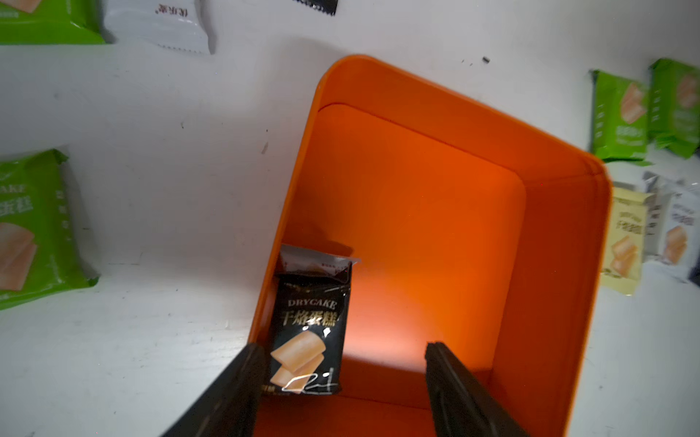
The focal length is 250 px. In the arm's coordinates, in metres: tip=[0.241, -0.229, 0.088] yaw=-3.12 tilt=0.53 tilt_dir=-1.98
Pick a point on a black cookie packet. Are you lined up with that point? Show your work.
Black cookie packet: at (310, 314)
Going straight down, the gripper lands at: (328, 311)
Gap right in the picture ~ -0.010 m
Gap up in the picture ~ -0.001 m
Picture right, in the arm's axes = (cos(yaw), sin(yaw)) = (cos(-3.12), sin(-3.12)) = (-1.000, -0.022)
Picture up, in the arm's axes = (-sin(yaw), cos(yaw)) = (0.022, -1.000)
Move = gap right * picture right + gap up * picture up = -0.010 * (-1.000, -0.022) + (-0.001) * (0.022, -1.000) = (0.010, 0.001) m
New position = tip + move = (0.241, -0.229) + (0.010, 0.001) = (0.251, -0.228) m
Distance to move = sqrt(0.010**2 + 0.001**2) = 0.010 m
Lined up (within 0.02 m)? 0.010 < 0.02, so yes
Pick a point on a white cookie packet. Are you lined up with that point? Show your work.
White cookie packet: at (164, 22)
Going straight down, the gripper lands at: (328, 311)
Gap right in the picture ~ -0.092 m
Gap up in the picture ~ 0.156 m
Picture right, in the arm's axes = (cos(yaw), sin(yaw)) = (cos(-3.12), sin(-3.12)) = (-1.000, -0.022)
Picture up, in the arm's axes = (-sin(yaw), cos(yaw)) = (0.022, -1.000)
Move = gap right * picture right + gap up * picture up = -0.092 * (-1.000, -0.022) + 0.156 * (0.022, -1.000) = (0.095, -0.154) m
New position = tip + move = (0.241, -0.229) + (0.095, -0.154) = (0.336, -0.383) m
Distance to move = sqrt(0.095**2 + (-0.154)**2) = 0.181 m
Lined up (within 0.02 m)? 0.181 >= 0.02, so no
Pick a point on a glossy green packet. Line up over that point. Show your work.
Glossy green packet: at (621, 99)
Going straight down, the gripper lands at: (328, 311)
Gap right in the picture ~ 0.254 m
Gap up in the picture ~ 0.142 m
Picture right, in the arm's axes = (cos(yaw), sin(yaw)) = (cos(-3.12), sin(-3.12)) = (-1.000, -0.022)
Picture up, in the arm's axes = (-sin(yaw), cos(yaw)) = (0.022, -1.000)
Move = gap right * picture right + gap up * picture up = 0.254 * (-1.000, -0.022) + 0.142 * (0.022, -1.000) = (-0.251, -0.148) m
New position = tip + move = (0.241, -0.229) + (-0.251, -0.148) = (-0.010, -0.377) m
Distance to move = sqrt((-0.251)**2 + (-0.148)**2) = 0.291 m
Lined up before moving (within 0.02 m)? 0.291 >= 0.02, so no
